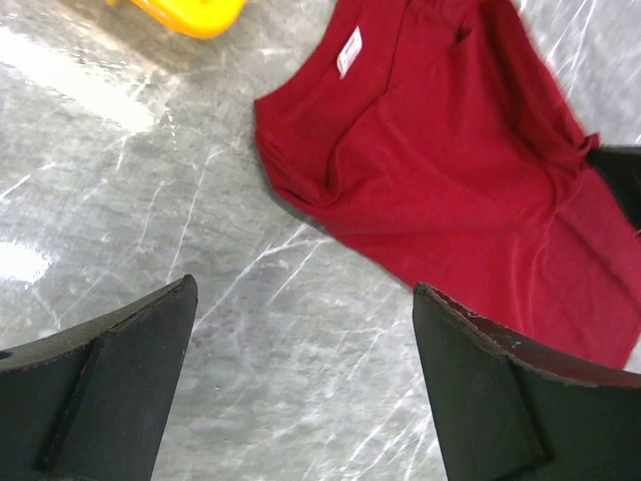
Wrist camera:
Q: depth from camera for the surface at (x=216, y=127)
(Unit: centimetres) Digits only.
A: 24.5
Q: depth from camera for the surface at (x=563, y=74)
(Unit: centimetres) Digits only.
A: 39.8
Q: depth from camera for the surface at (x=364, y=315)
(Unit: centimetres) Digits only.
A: 32.7
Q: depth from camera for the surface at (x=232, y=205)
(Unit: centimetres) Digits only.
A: 25.9
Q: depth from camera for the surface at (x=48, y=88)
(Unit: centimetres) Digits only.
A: 20.2
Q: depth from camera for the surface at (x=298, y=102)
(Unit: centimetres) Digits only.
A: 26.2
